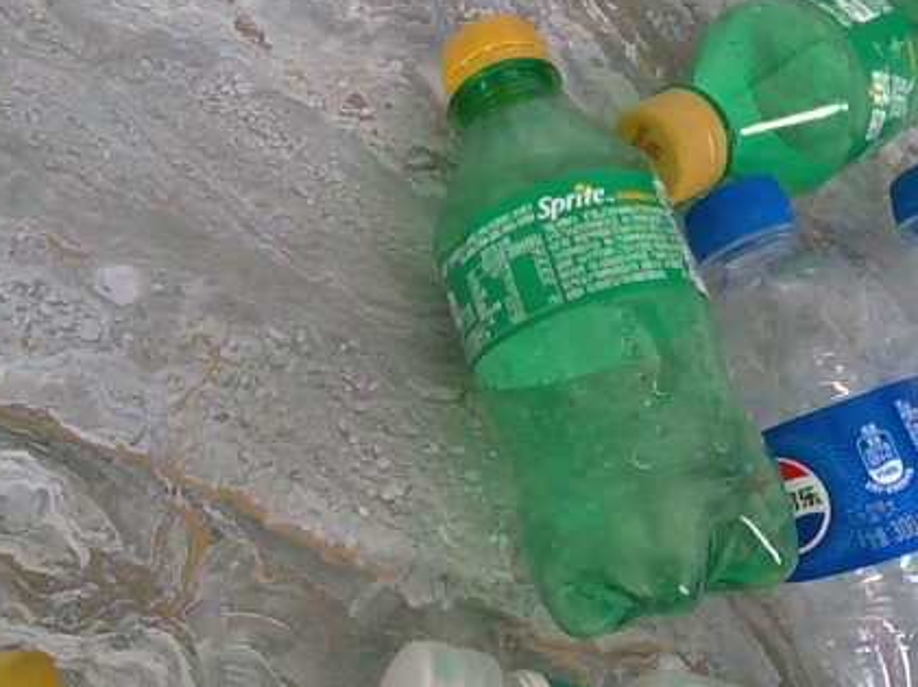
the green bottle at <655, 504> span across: 5.6 cm
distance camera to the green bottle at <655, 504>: 17.6 cm
